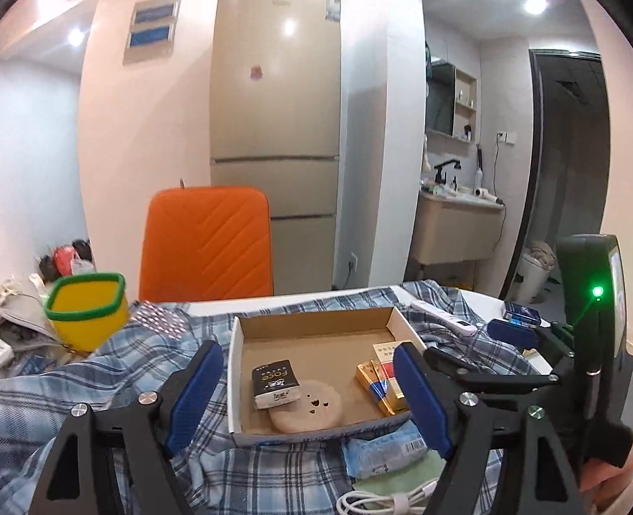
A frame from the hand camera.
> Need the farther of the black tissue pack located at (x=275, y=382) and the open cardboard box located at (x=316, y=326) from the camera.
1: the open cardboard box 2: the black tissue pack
1
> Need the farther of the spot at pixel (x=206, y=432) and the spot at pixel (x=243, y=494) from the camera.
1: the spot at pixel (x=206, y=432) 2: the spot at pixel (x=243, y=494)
1
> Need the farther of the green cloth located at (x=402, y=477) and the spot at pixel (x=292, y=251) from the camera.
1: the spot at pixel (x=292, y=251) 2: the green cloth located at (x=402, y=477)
1
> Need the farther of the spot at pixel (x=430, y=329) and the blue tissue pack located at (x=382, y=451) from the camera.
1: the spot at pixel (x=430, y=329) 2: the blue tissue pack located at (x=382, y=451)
1
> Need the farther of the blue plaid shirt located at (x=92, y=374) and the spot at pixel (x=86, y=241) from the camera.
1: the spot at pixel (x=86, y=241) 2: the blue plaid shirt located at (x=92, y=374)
1
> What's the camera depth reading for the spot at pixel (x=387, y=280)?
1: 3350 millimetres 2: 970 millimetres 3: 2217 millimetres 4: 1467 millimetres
4
